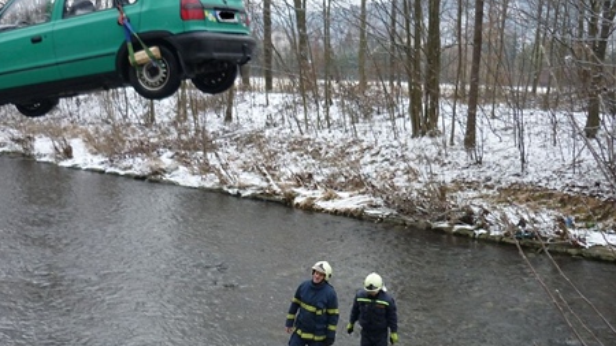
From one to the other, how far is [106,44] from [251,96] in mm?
22163

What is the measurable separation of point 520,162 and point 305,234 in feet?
16.9

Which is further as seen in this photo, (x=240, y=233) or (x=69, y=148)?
(x=69, y=148)

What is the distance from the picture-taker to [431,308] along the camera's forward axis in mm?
10943

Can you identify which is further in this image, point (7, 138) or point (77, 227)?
point (7, 138)

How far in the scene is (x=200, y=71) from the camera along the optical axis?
12.5 feet

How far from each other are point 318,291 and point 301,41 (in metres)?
8.12

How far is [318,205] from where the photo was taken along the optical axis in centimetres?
1662

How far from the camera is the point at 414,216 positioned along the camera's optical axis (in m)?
15.3

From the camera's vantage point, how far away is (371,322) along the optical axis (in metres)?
8.37

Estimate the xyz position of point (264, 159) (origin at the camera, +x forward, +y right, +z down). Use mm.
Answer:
(19512, -1200, -380)

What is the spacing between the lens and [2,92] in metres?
3.85

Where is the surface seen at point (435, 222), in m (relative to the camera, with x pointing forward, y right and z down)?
(14.89, 2.72, 1.05)

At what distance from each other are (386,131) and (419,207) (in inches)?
172

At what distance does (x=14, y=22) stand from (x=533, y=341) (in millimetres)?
8195

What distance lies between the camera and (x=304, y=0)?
20838 mm

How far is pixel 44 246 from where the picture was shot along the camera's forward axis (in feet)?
47.0

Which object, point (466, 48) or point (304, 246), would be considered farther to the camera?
point (466, 48)

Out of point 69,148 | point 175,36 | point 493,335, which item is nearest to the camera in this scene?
point 175,36

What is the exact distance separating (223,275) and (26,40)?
9.13 meters

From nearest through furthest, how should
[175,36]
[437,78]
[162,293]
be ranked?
1. [175,36]
2. [162,293]
3. [437,78]

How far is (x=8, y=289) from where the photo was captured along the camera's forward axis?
1198 cm

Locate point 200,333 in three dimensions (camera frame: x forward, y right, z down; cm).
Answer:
(1023, -158, 235)
